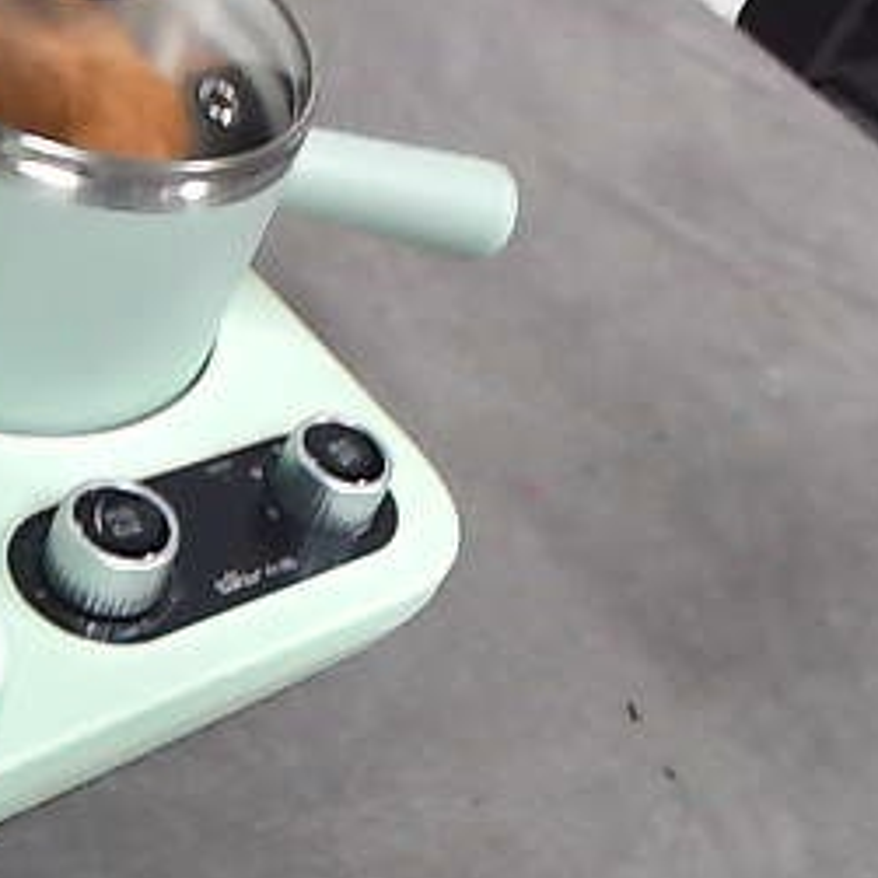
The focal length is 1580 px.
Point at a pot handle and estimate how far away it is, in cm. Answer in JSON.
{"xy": [449, 204], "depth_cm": 50.1}
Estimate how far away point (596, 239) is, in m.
0.767
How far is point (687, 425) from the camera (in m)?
0.691
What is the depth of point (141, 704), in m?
0.411
